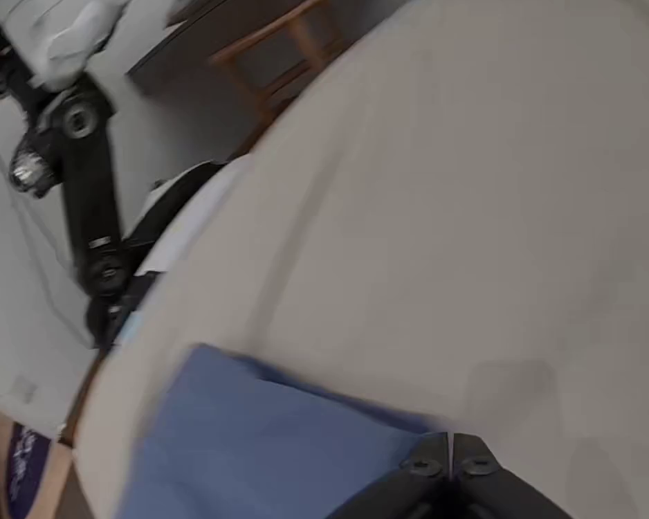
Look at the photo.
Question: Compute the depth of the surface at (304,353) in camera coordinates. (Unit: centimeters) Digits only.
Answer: 27.4

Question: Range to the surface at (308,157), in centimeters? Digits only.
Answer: 45.6

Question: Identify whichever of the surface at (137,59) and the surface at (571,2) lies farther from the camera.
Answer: surface at (137,59)

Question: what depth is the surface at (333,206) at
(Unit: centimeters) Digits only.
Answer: 36.5

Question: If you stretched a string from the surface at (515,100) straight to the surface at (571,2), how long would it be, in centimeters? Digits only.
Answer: 29.6

